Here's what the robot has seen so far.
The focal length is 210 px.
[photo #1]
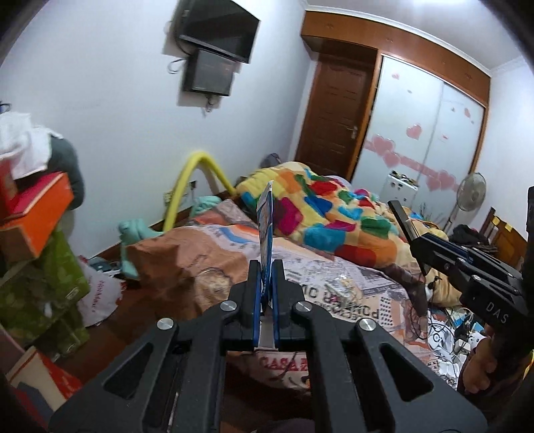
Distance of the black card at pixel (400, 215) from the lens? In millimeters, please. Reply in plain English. Somewhere near 153 millimeters.
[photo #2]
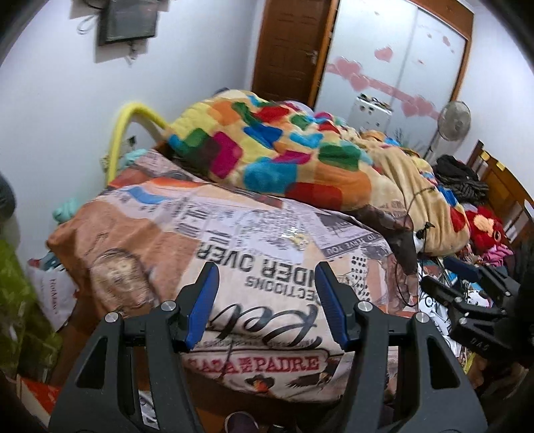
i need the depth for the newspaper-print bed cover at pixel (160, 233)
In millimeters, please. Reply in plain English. Roughly 415 millimeters.
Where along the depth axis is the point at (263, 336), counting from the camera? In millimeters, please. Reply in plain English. 311 millimeters or so.
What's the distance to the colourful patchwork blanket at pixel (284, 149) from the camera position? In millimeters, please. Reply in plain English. Estimated at 727 millimeters.
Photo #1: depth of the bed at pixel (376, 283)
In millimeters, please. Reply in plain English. Depth: 613 millimeters.
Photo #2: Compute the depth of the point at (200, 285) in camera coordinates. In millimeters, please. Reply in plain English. Somewhere near 93 millimeters.
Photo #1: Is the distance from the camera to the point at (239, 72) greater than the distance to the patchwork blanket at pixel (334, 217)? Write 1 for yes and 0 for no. 1
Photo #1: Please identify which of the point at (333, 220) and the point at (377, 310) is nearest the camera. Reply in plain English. The point at (377, 310) is closer.
